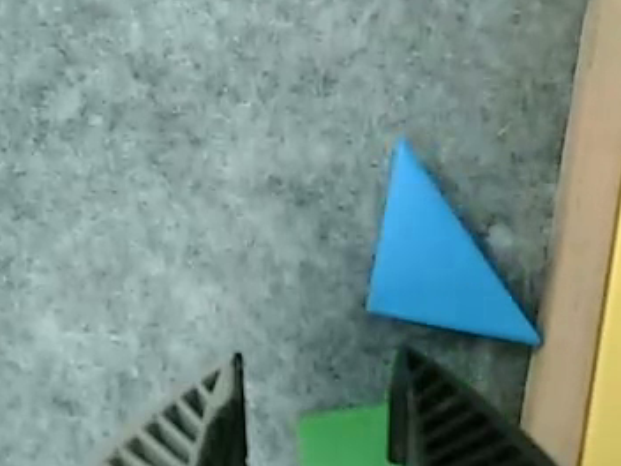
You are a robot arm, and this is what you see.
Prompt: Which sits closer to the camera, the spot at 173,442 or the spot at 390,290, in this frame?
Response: The spot at 173,442.

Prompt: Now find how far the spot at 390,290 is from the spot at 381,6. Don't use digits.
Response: Sixty-two millimetres.

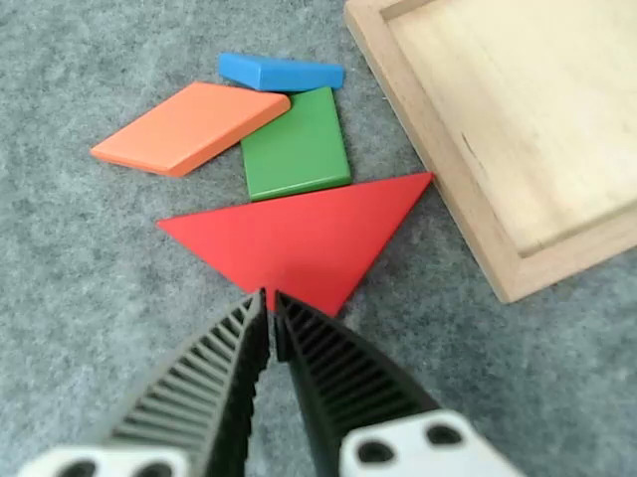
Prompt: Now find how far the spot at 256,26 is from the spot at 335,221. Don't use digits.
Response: Ninety-two millimetres.

